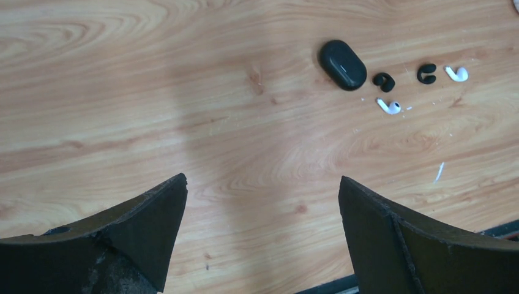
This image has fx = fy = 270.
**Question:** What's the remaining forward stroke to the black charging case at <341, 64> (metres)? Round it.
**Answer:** Roughly 0.19 m ahead of the tips.

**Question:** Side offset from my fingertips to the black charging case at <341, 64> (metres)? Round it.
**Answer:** It comes to 0.09 m right.

